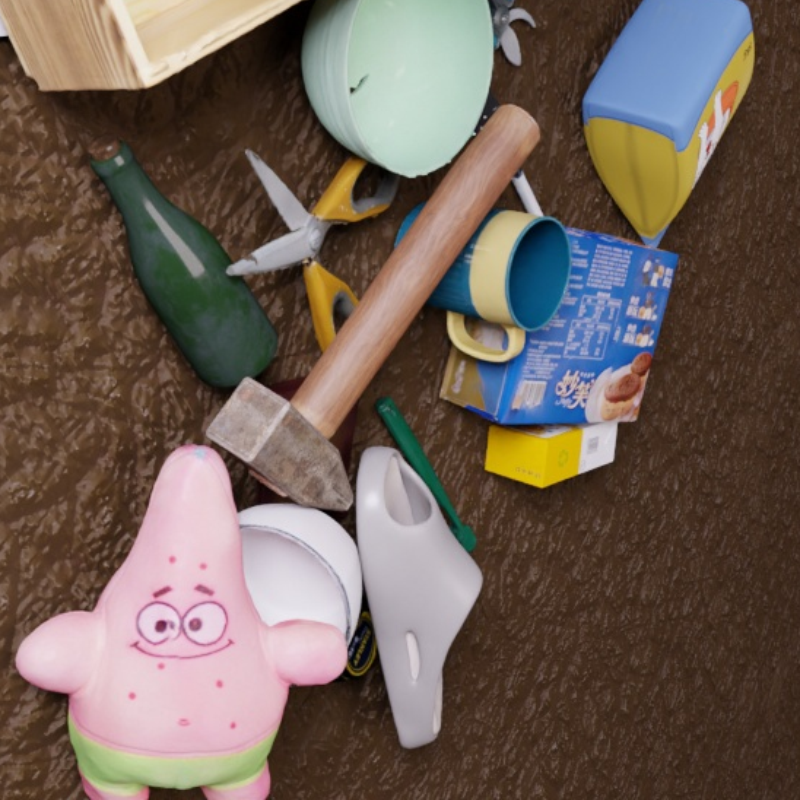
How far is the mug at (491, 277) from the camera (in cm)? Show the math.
Edges: (552, 217), (460, 350)
Actual size ≈ 11.9 cm
Size in the image = √((552 − 460)² + (350 − 217)²) = 162 px
Focal length ≈ 1340 px
Depth = focal length × actual size / size in the image = 1340 × 11.9 / 162 = 98.4 cm
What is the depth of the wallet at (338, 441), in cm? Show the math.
Edges: (302, 376), (287, 502)
Actual size ≈ 8.8 cm
Size in the image = √((302 − 287)² + (502 − 376)²) = 127 px
Depth = focal length × actual size / size in the image = 1340 × 8.8 / 127 = 92.9 cm
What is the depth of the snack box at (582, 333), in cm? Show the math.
Edges: (579, 228), (530, 425)
Actual size ≈ 16.8 cm
Size in the image = √((579 − 530)² + (425 − 228)²) = 203 px
Depth = focal length × actual size / size in the image = 1340 × 16.8 / 203 = 110.9 cm
